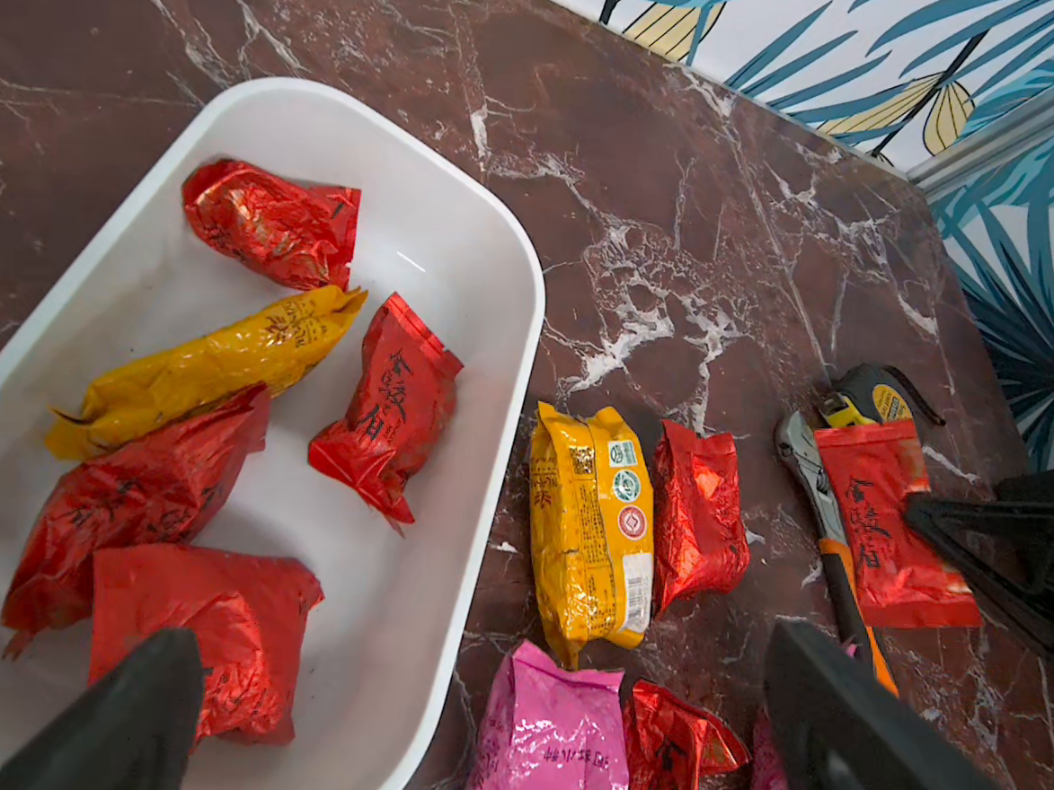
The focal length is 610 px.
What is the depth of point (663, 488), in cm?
32.9
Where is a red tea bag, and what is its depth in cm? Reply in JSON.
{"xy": [372, 451], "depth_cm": 23.9}
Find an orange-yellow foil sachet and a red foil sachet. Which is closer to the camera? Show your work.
Orange-yellow foil sachet: at (264, 349), depth ~ 21.4 cm
Red foil sachet: at (282, 226), depth ~ 27.2 cm
Depths: 21.4 < 27.2
Answer: orange-yellow foil sachet
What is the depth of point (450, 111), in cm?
39.9
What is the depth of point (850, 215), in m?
0.632
